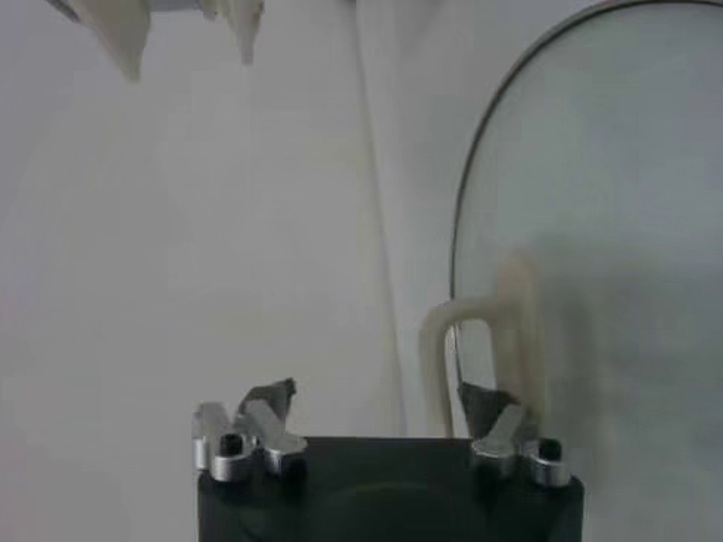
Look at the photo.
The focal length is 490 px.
Prompt: For the spot at (508, 65) and the cover at (653, 221), which is farther from the camera? Answer in a sentence.
Response: I think the spot at (508, 65).

Prompt: Along the viewing direction, how far away is the spot at (345, 364) (mm)? Tell me briefly.
Response: Around 551 millimetres.

Prompt: What's the distance from my viewpoint to the spot at (118, 84) (mm)? Answer in a sentence.
Response: It's roughly 531 millimetres from the lens.

Prompt: Along the viewing direction, how far away is the spot at (19, 326) (mm)? Tell me briefly.
Response: 517 millimetres or so.

Prompt: Is the spot at (635, 170) farther from the camera than the spot at (343, 170)? Reply YES or NO.
Response: NO

